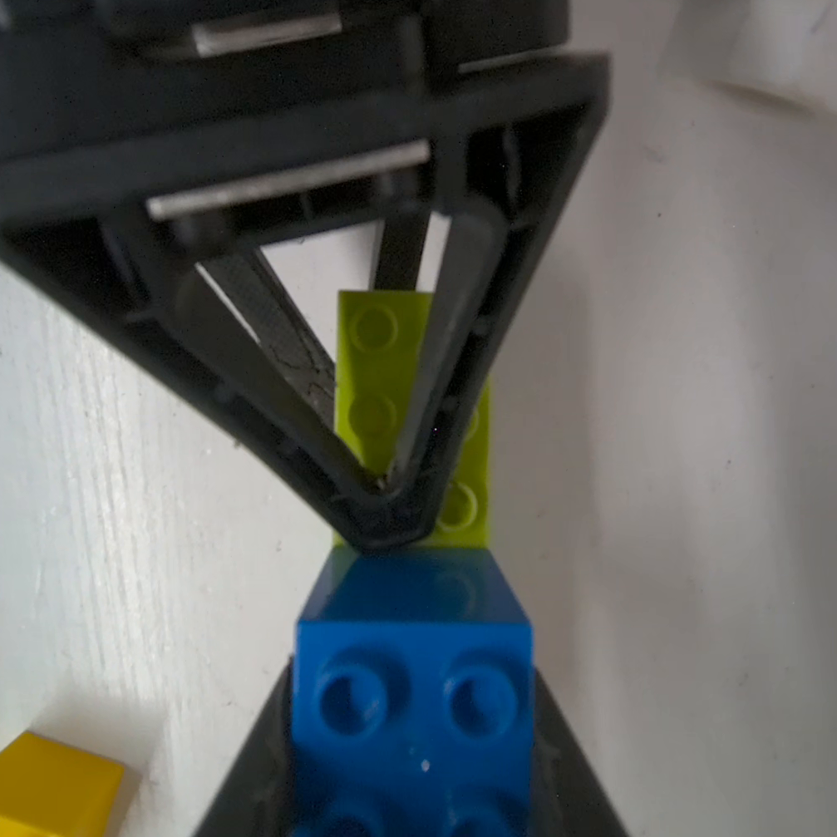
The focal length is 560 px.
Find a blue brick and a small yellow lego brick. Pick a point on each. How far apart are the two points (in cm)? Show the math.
Blue brick: pixel (411, 660), depth: about 7.4 cm
Small yellow lego brick: pixel (23, 823), depth: about 12.9 cm
Difference across the image: about 10.8 cm
Depth difference = 12.9 - 7.4 = 5.5 cm
Distance = sqrt(difference across the image^2 + depth difference^2) = sqrt(10.8^2 + 5.5^2) = 12.1 cm
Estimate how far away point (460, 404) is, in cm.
8.2
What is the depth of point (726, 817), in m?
0.154
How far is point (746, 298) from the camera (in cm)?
15.4
